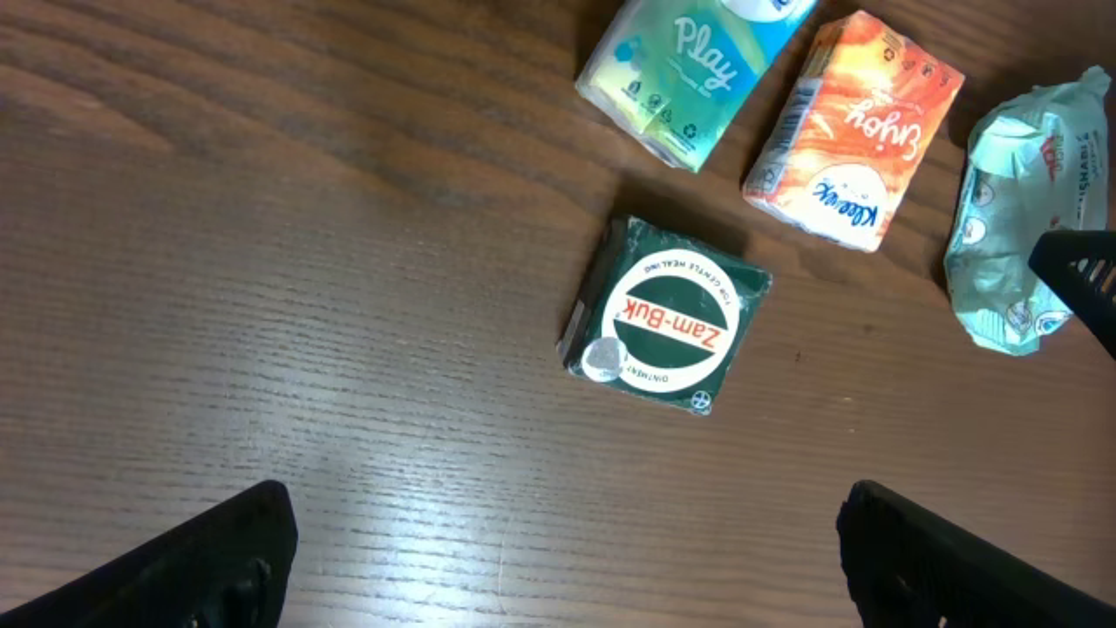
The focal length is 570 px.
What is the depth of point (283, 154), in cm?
19.1
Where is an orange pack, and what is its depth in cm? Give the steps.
Location: (874, 95)
Edge pixels: (803, 227), (901, 37)
Size in the image = √((901 - 803)² + (227 - 37)²) = 214 px
Physical size ≈ 7.3 cm
Distance = focal length · physical size / size in the image = 570 · 7.3 / 214 = 19.4 cm
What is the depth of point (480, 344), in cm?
22.2
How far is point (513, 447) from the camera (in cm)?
23.6
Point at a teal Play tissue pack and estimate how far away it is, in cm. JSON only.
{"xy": [687, 51], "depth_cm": 18.1}
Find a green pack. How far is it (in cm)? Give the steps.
Location: (672, 295)
Edge pixels: (629, 391), (695, 240)
Size in the image = √((695 - 629)² + (391 - 240)²) = 165 px
Physical size ≈ 6.0 cm
Distance = focal length · physical size / size in the image = 570 · 6.0 / 165 = 20.7 cm
